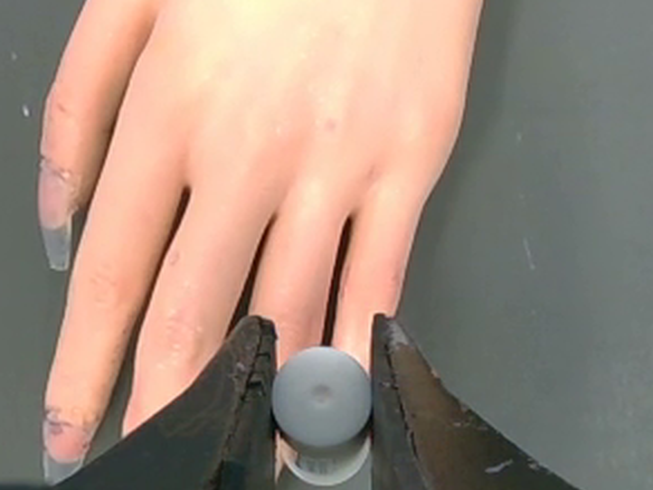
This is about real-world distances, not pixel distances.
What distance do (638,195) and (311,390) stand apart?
11.3cm

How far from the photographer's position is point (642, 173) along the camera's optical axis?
0.666ft

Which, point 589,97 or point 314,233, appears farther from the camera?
point 589,97

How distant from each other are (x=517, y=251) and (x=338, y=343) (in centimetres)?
4.8

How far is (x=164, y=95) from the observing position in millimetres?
180

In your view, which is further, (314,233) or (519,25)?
(519,25)

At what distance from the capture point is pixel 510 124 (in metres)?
0.21

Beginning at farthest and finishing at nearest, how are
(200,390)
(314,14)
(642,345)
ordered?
(642,345) > (314,14) > (200,390)

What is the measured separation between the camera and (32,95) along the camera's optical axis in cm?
22.4

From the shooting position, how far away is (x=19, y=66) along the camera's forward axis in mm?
225

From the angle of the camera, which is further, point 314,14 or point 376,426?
point 314,14

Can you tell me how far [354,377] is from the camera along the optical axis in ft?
0.41

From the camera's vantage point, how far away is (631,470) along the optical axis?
0.645 feet

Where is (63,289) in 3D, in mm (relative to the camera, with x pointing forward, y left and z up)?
(216, 65, -11)

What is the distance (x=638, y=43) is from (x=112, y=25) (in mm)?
122

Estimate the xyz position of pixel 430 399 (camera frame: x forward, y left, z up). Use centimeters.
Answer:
(10.5, -1.2, -1.8)

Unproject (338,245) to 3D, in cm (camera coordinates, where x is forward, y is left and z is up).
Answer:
(18.9, -0.3, 0.0)

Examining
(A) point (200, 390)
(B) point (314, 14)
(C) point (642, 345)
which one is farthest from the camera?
(C) point (642, 345)

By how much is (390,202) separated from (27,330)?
97 millimetres

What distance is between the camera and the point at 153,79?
182 millimetres

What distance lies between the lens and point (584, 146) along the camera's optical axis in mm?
205

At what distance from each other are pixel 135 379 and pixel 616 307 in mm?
110
